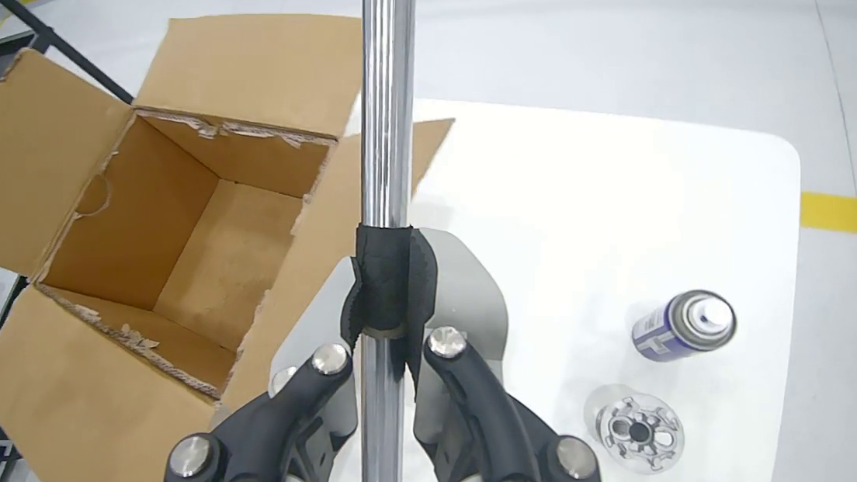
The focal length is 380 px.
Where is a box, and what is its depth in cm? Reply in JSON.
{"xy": [171, 231], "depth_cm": 51.6}
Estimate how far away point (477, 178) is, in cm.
45.2
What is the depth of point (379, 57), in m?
0.107
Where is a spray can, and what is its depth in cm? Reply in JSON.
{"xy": [692, 322], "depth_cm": 24.8}
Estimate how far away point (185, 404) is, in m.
0.282
